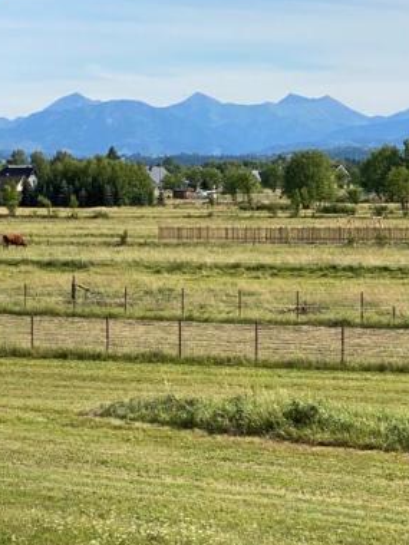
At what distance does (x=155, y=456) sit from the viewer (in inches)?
922

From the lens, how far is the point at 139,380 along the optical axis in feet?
106

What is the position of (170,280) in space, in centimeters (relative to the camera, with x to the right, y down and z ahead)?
(-141, 33, 6202)

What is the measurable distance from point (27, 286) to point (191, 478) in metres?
37.3

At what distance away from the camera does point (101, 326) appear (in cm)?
4266

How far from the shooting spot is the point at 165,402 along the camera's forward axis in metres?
27.6

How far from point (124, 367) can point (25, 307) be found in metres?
11.8

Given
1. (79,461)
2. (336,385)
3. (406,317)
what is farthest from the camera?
(406,317)

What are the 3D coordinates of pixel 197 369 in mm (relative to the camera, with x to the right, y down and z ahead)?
(-162, 2171, 33933)

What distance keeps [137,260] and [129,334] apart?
3440 centimetres

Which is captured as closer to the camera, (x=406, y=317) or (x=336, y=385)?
(x=336, y=385)

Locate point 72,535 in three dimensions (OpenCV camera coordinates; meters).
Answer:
(-1.54, 3.08, 17.56)

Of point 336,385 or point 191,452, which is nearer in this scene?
point 191,452

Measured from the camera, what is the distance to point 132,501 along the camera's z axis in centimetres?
1969

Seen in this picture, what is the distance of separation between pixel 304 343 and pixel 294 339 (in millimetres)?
1012

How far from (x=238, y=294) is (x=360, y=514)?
32.2 metres

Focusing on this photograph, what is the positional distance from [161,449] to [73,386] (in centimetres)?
753

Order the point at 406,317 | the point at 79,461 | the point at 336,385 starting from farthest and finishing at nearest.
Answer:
the point at 406,317 → the point at 336,385 → the point at 79,461

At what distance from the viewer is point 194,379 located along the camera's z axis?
32.3m

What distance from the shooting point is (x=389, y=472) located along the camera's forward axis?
22440 mm

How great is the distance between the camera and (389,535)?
1806 centimetres

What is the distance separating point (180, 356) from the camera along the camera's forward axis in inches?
1384
